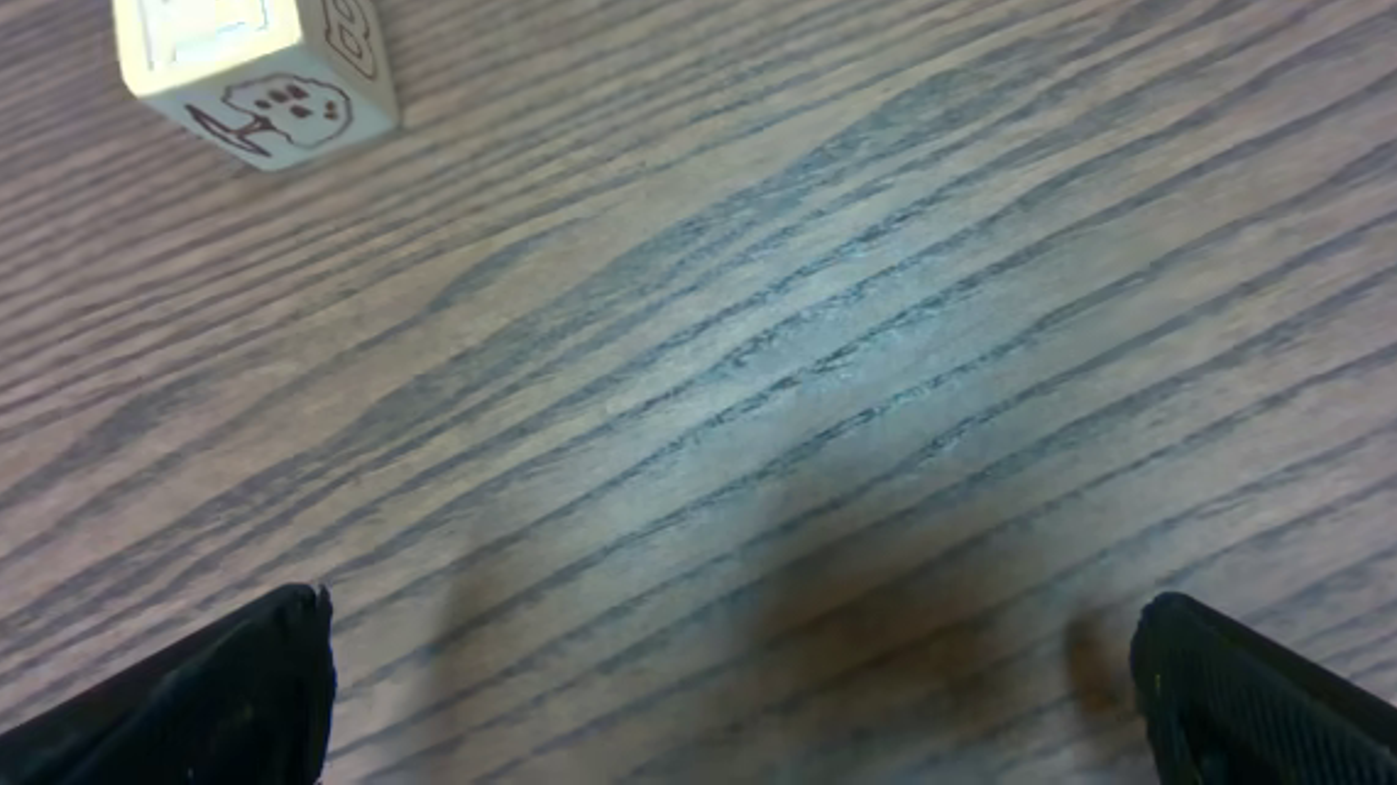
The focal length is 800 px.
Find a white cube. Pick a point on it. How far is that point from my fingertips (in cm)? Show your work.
Where the fingertips would meet: at (753, 632), depth ~ 9.5 cm
White cube: at (250, 30), depth ~ 12.7 cm
Forward = object depth - fingertip depth = 12.7 - 9.5 = 3.2 cm
Right of the fingertips ~ -8.1 cm
Down from the fingertips ~ -8.5 cm
Distance = sqrt(forward**2 + right**2 + down**2) = sqrt(3.2**2 + (-8.1)**2 + (-8.5)**2) = 12.2 cm
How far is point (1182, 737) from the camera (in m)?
0.088
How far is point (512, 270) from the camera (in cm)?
14.7
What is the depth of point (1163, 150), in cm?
13.7
